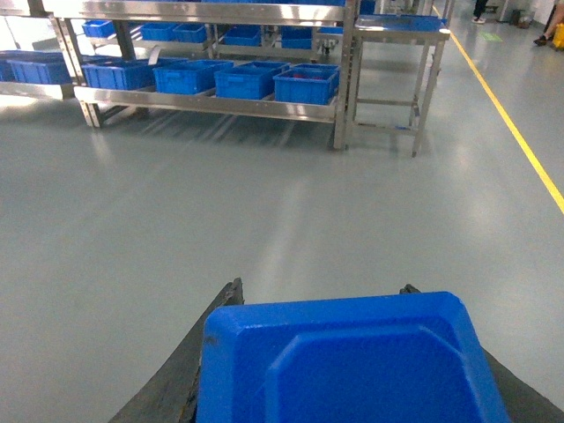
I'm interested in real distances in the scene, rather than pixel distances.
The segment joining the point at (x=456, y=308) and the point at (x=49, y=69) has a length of 3.16 metres.
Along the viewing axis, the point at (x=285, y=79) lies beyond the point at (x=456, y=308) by 2.13 metres.
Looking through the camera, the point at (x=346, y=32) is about 2.02 metres away.
